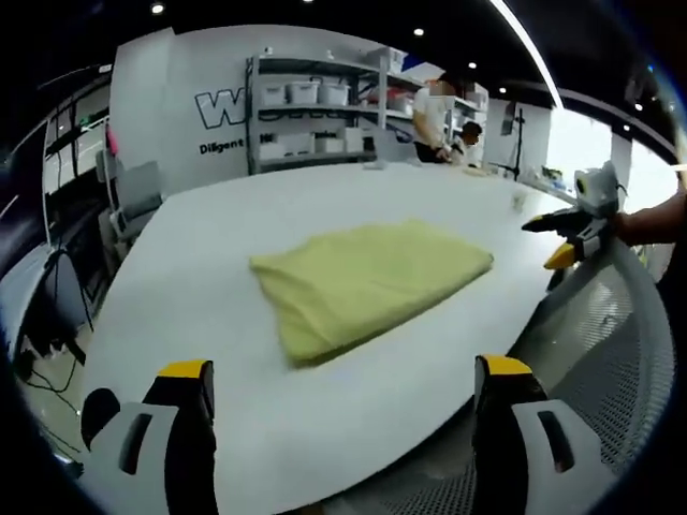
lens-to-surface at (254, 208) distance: 0.58 m
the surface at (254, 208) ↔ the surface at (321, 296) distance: 0.42 m
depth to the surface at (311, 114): 2.53 m
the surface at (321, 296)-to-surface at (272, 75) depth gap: 1.72 m
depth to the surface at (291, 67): 1.84 m
